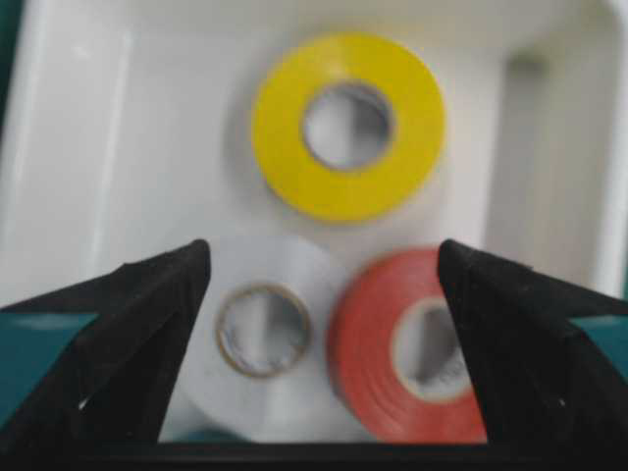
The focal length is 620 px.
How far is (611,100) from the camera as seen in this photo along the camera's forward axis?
0.209m

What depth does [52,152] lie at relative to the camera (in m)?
0.239

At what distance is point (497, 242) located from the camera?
0.246 metres

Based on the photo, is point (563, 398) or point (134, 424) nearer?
point (563, 398)

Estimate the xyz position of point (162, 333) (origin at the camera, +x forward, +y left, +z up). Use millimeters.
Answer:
(141, 32, -23)

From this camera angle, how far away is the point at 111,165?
26.2 centimetres

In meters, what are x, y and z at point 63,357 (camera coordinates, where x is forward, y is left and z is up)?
(0.092, 0.035, -0.019)

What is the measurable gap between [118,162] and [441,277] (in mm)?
157

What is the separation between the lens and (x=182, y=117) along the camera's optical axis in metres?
0.261

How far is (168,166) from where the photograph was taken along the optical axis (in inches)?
10.24

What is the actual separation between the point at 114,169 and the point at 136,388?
0.150 metres

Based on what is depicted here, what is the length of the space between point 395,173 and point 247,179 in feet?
0.206

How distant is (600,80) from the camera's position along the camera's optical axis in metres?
0.216

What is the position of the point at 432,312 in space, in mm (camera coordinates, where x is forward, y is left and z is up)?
(247, -51, -32)

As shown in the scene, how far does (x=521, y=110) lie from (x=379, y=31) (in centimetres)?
6.5

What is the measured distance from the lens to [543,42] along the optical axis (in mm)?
239

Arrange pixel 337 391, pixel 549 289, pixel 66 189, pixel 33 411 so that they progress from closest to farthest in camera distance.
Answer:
pixel 33 411 < pixel 549 289 < pixel 337 391 < pixel 66 189

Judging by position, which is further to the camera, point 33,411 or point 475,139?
point 475,139

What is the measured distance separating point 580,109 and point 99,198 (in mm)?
191

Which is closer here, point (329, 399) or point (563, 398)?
point (563, 398)

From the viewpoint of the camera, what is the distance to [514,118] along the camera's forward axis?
0.248m

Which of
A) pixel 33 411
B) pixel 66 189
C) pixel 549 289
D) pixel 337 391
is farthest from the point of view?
pixel 66 189

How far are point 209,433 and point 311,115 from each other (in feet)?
0.433
